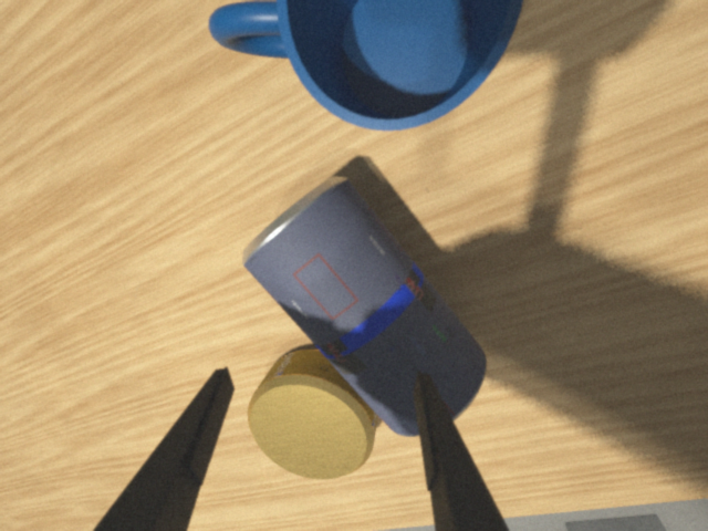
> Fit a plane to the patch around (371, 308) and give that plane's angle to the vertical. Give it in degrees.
65°
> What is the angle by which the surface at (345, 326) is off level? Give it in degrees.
1°
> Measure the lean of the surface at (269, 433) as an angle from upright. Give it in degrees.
90°
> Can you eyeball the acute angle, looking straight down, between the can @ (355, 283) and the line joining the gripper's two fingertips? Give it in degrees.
49°
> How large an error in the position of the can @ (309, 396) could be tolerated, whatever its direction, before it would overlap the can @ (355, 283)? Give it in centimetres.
1.3 cm
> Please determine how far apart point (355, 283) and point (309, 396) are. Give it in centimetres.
9.8 cm
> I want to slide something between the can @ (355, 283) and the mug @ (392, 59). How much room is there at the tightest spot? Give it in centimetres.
2.5 cm
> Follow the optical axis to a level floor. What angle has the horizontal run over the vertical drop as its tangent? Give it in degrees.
23°
